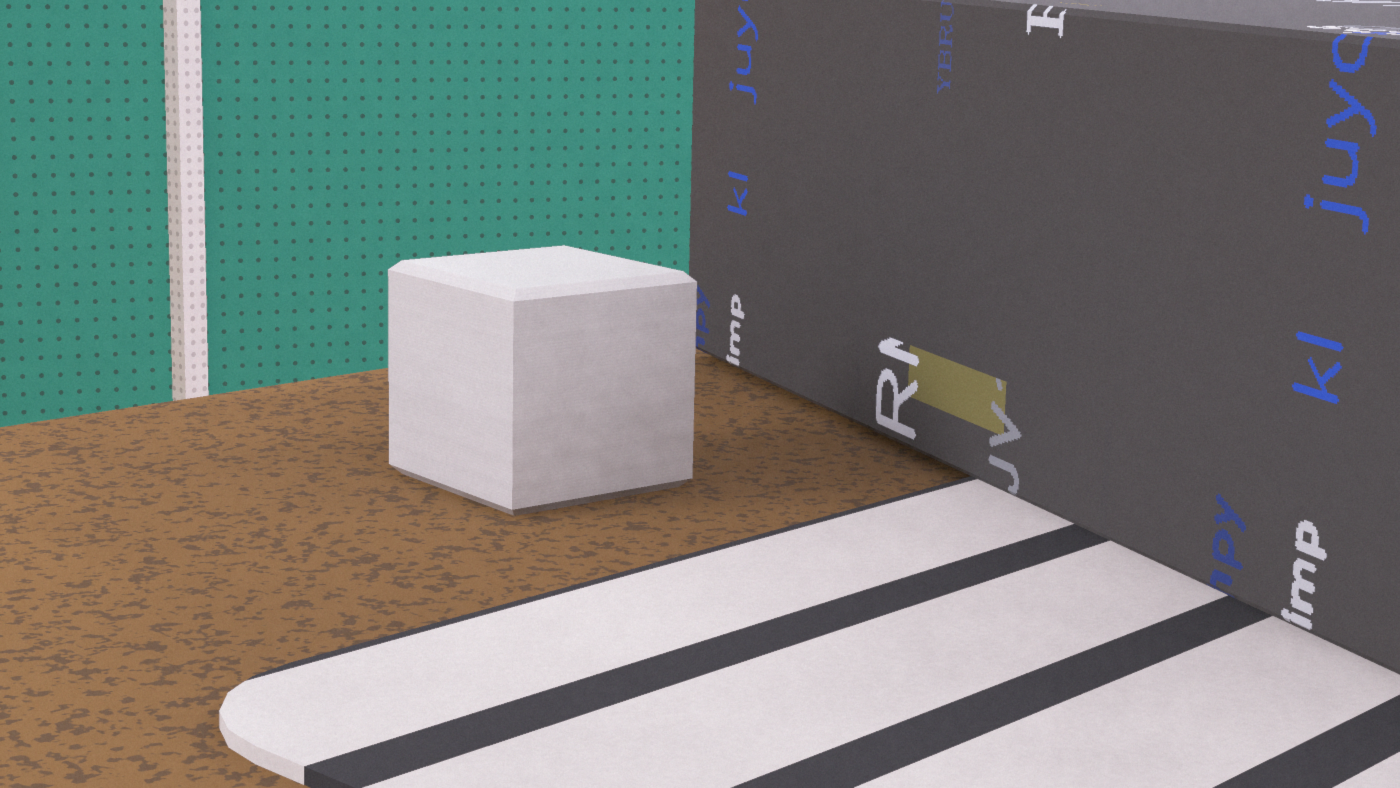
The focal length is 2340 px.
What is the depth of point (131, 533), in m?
0.278
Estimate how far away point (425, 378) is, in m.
0.299
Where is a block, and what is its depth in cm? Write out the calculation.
Location: (541, 376)
Edges: (389, 381), (694, 381)
Apparent size = 694 - 389 = 305 px
True size: about 4.0 cm
Distance = focal length * true size / apparent size = 2340 * 4.0 / 305 = 30.7 cm
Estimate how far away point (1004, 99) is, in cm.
29.3
